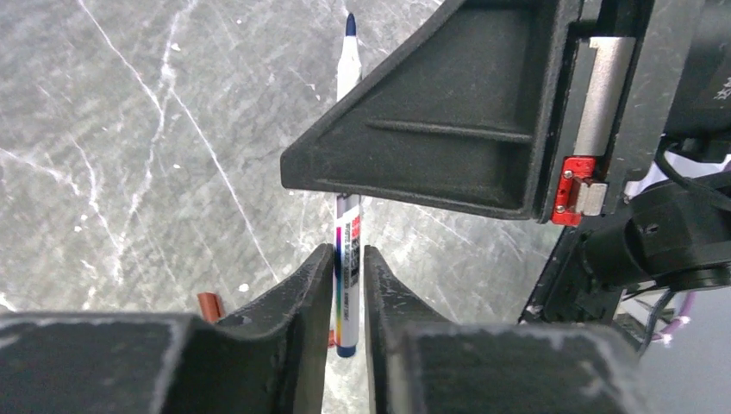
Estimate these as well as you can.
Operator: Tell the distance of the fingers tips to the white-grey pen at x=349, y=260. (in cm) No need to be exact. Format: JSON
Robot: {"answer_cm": 1}
